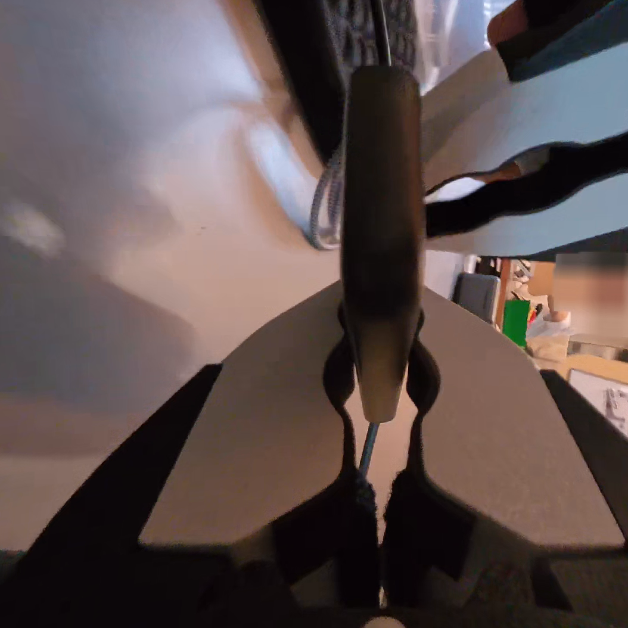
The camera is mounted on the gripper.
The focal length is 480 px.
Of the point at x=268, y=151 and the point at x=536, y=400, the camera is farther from the point at x=268, y=151.
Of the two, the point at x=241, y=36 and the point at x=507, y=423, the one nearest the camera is the point at x=507, y=423.
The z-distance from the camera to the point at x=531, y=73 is 10 cm.
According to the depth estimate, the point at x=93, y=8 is 12 cm from the camera.
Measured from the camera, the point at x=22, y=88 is 11 cm away.
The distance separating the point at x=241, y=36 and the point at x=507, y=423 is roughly 16 cm.
